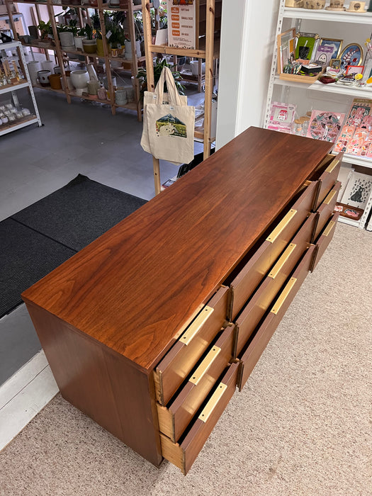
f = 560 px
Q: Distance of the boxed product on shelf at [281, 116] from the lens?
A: 3.39 m.
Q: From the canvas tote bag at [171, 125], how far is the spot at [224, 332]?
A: 1.55 m.
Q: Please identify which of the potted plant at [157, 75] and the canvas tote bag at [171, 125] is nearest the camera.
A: The canvas tote bag.
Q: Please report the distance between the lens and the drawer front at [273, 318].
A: 2.36 m.
